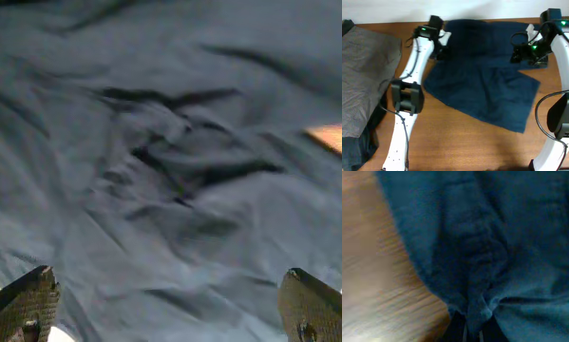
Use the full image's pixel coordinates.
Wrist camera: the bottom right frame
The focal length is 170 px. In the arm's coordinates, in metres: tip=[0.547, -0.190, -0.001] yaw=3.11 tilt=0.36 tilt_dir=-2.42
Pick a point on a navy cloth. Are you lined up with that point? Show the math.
Navy cloth: at (479, 274)
Going straight down, the gripper lands at: (468, 298)
Gap right in the picture ≈ 0.009 m
Gap up in the picture ≈ 0.013 m
Picture right, in the arm's axes = (cos(yaw), sin(yaw)) = (cos(3.11), sin(3.11)) = (-1.000, 0.032)
Picture up, in the arm's axes = (-sin(yaw), cos(yaw)) = (-0.032, -1.000)
Move = gap right · picture right + gap up · picture up = 0.009 · (-1.000, 0.032) + 0.013 · (-0.032, -1.000) = (-0.009, -0.013) m
Goal = tip + move = (0.547, -0.190) + (-0.009, -0.013) = (0.538, -0.203) m
Distance to move = √((-0.009)² + (-0.013)²) = 0.016 m
Lined up (within 0.02 m)? 0.016 < 0.02, so yes
